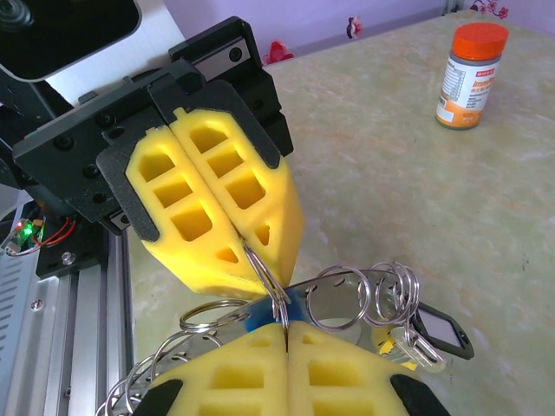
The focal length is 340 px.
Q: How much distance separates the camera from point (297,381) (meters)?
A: 0.062 m
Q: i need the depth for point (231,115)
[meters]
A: 0.113 m
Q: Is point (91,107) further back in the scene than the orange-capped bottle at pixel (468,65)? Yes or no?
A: no
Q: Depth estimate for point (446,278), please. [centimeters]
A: 28.8 cm
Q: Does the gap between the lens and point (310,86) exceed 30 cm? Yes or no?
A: yes
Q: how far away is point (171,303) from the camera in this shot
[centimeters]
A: 30.6 cm
